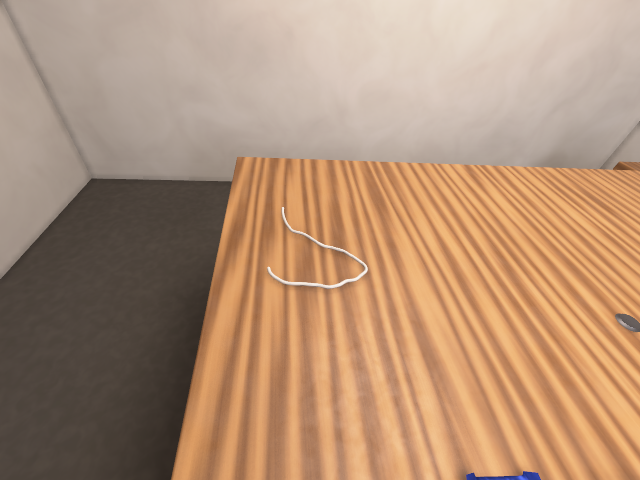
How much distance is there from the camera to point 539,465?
44.1 centimetres

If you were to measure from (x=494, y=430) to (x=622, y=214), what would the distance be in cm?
108.9

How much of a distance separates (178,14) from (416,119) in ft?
5.47

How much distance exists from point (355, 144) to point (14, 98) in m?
2.06

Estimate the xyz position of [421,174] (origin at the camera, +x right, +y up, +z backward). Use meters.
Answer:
(0.405, 0.261, -1.123)

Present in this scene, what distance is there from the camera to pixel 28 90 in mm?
1615

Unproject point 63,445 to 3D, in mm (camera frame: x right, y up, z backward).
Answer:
(-895, -717, -982)

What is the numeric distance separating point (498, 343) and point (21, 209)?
2.29 metres

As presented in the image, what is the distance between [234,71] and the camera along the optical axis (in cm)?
179.5

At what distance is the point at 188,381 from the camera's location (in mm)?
1172

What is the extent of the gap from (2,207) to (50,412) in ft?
3.64

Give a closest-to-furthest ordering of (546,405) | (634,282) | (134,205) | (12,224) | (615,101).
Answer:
(546,405)
(634,282)
(12,224)
(134,205)
(615,101)

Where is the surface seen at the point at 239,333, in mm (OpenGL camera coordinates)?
(-158, -184, -554)

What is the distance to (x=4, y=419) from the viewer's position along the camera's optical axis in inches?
40.14

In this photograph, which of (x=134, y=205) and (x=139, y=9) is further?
(x=134, y=205)

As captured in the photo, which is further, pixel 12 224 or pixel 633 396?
pixel 12 224

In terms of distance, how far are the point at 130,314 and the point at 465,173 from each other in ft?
5.46

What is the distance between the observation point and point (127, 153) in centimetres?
206.5

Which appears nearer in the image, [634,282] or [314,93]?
[634,282]

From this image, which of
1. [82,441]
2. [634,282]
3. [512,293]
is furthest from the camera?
[82,441]

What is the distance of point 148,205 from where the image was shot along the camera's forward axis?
198.8 centimetres

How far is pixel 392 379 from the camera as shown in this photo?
517mm

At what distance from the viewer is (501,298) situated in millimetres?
686
